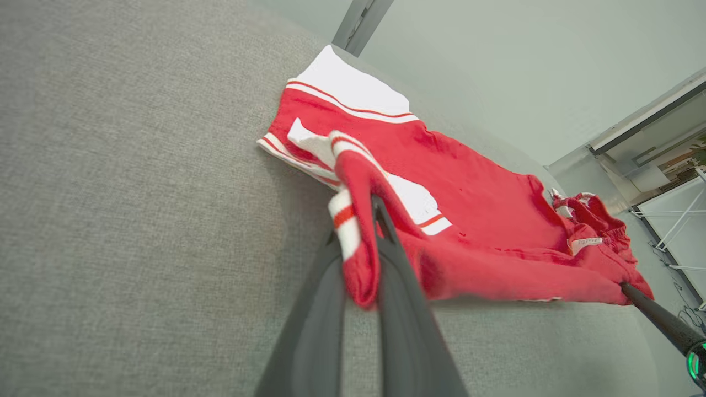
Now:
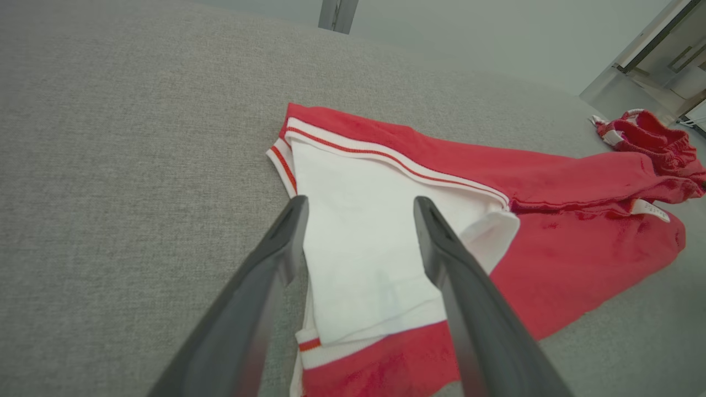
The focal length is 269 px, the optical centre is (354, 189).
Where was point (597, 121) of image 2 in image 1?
[554, 194]
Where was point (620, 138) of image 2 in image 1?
[569, 214]
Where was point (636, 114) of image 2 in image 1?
[588, 197]
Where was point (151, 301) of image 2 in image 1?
[123, 262]
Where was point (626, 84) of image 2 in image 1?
[593, 165]
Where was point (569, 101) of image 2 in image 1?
[536, 170]
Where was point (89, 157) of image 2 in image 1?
[93, 114]
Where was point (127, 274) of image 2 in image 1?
[105, 233]
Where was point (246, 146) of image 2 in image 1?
[243, 141]
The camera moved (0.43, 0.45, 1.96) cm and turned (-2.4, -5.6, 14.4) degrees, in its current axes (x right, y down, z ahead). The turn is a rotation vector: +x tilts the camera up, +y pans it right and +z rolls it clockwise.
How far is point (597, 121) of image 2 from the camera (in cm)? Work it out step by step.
Same point in image 1: (554, 194)
Lens distortion: too large to triangulate
Estimated depth ≈ 43.8 cm
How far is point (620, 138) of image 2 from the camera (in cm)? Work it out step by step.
Same point in image 1: (569, 214)
Lens distortion: too large to triangulate
Estimated depth ≈ 37.6 cm
